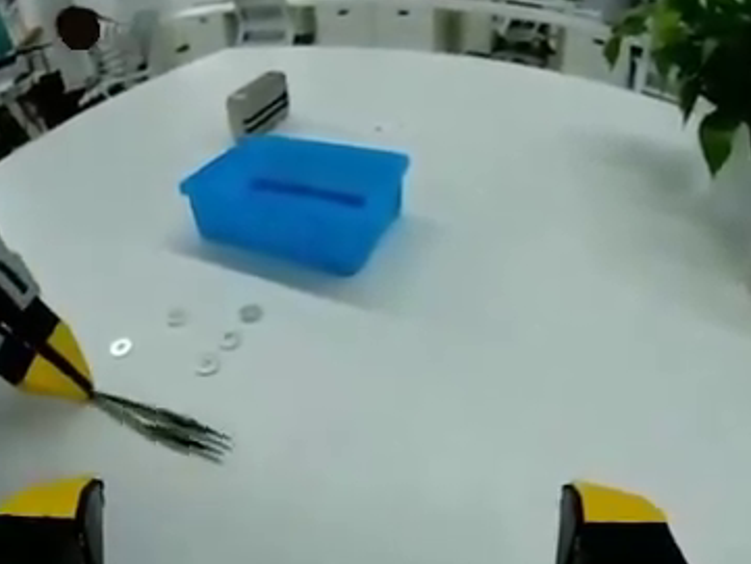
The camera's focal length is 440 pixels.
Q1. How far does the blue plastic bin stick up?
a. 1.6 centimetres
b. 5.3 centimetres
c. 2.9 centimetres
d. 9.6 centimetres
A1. b

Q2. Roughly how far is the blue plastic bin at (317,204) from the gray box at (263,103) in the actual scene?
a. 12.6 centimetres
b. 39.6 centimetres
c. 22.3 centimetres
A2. c

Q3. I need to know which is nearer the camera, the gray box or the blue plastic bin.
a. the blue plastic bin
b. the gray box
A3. a

